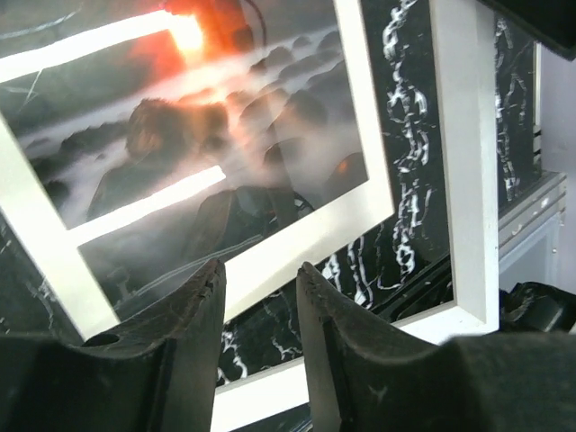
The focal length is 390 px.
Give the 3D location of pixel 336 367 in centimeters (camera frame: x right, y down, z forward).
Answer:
(0.9, 2.9, 7.4)

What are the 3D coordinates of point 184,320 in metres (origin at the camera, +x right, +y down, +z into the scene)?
(-0.023, 0.024, 0.086)

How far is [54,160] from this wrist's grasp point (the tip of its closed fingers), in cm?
16.3

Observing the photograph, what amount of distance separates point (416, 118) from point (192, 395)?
38.0 cm

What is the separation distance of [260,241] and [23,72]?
0.665 ft

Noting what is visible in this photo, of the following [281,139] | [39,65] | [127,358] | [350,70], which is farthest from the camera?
[350,70]

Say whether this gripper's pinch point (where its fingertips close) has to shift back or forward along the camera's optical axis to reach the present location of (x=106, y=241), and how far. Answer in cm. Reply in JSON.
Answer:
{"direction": "forward", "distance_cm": 10.9}

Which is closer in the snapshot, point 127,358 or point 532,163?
point 127,358

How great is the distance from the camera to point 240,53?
0.28 metres

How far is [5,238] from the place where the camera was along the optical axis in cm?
22.4

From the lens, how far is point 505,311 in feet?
1.40

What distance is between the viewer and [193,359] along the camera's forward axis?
0.09 m

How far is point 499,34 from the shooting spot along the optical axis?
45.5cm

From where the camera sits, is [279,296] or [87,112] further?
[279,296]

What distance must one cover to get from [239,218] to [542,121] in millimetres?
522

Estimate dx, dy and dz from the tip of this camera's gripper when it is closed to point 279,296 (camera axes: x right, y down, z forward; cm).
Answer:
(0.3, 5.5, 20.9)

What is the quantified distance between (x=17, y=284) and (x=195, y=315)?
20.5 cm

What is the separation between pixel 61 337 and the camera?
0.26 m

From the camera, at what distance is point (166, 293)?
0.29 m

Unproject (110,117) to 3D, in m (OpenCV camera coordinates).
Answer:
(-0.113, -0.063, 0.241)

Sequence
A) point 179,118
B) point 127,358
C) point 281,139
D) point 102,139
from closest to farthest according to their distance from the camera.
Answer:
point 127,358, point 102,139, point 179,118, point 281,139

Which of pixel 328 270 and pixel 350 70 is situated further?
pixel 328 270

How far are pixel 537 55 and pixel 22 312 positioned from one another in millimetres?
618

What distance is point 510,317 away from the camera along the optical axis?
16.48 inches

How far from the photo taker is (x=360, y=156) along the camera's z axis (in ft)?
1.23

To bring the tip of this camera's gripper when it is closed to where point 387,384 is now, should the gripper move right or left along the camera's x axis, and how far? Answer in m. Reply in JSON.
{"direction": "right", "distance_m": 0.023}

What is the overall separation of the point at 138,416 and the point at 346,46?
335 millimetres
